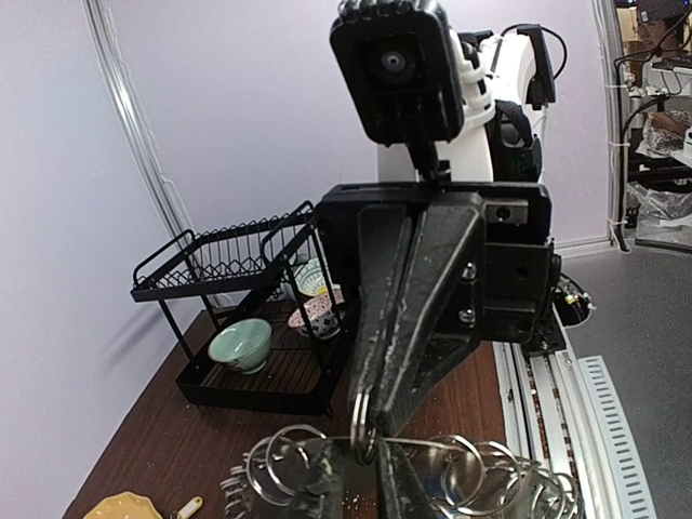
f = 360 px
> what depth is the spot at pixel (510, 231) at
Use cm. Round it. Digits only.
14
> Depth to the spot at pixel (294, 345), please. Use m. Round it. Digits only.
0.66
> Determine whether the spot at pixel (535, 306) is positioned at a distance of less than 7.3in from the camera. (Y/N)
Y.
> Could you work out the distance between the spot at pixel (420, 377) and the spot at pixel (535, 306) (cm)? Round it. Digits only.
6
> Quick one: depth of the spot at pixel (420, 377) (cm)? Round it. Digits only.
12
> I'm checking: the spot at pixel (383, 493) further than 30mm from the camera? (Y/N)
Y.
